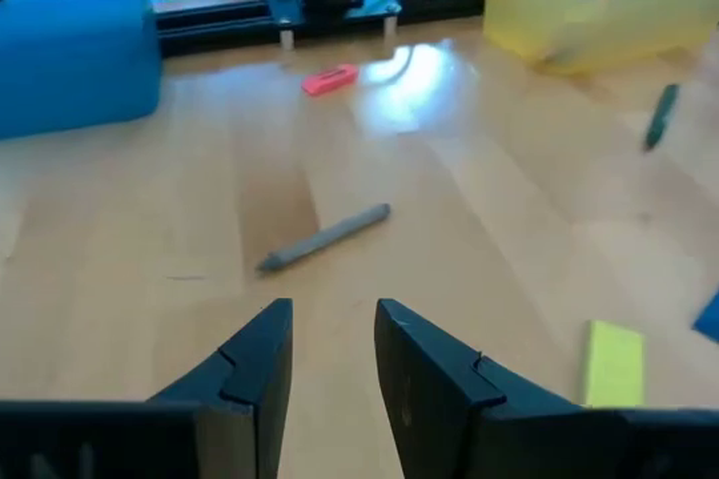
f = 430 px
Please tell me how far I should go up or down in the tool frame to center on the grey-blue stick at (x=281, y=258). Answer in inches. down: 1.3 in
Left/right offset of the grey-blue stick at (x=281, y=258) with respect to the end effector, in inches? left: 0.8 in
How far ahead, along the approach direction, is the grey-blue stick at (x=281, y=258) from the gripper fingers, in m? 0.124 m
